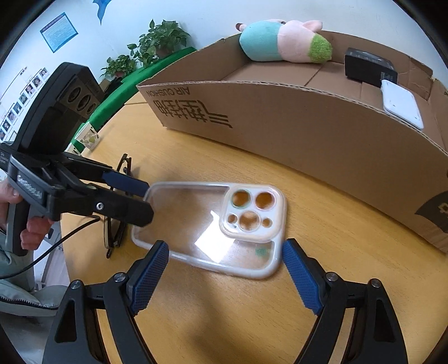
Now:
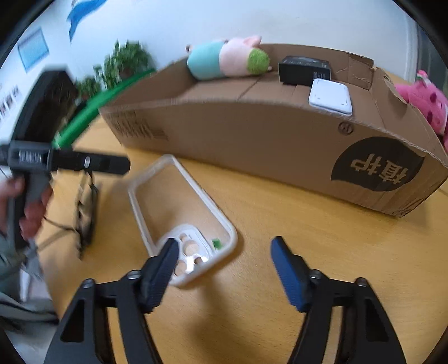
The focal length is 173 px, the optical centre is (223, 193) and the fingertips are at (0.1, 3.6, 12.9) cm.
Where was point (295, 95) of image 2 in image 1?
[363, 94]
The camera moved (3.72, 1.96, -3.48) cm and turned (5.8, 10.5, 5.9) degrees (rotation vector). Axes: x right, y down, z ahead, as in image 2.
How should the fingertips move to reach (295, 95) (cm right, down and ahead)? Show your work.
Same point in image 1: (363, 94)
Lens distortion: too large to triangulate
Depth ≈ 24.7 cm
Right of the camera ≈ 12.5 cm
Down from the camera ≈ -17.2 cm
From the fingertips = (right, down, depth) − fingertips = (12.5, -17.2, 24.7) − (0.1, 3.6, 12.9) = (12.4, -20.8, 11.8) cm
Between the fingers? no
